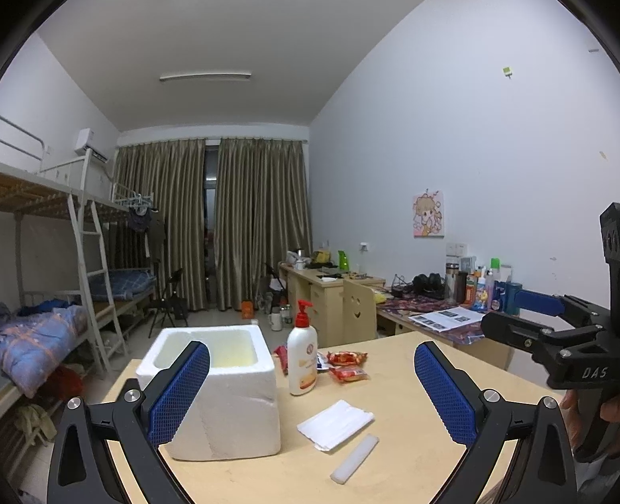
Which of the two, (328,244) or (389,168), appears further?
(328,244)

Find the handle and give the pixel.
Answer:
[593,426]

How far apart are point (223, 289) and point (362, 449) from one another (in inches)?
137.18

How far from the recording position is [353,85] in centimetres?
230.2

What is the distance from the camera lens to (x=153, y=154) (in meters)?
3.072

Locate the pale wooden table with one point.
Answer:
(409,377)

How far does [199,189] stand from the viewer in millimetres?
3352

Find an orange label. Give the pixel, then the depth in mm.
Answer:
(307,381), 435 mm

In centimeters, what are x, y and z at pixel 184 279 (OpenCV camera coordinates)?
(-185.6, 38.3, 328.7)

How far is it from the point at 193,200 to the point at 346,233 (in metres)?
2.317

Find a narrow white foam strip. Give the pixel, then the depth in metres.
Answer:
[354, 458], 0.244 metres

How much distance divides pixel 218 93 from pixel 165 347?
3410 mm

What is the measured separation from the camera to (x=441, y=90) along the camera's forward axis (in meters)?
1.175

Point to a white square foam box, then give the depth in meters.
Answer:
[226, 396], 0.238 meters

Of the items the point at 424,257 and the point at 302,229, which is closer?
the point at 424,257

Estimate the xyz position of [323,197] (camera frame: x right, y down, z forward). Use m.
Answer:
(0.187, -0.745, 3.306)

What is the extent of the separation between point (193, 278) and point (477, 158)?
11.814ft

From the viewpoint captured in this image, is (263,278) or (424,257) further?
(263,278)

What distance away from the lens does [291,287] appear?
2.834 metres

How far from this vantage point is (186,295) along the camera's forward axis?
3281mm

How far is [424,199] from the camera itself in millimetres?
1505

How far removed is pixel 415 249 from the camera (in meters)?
1.613
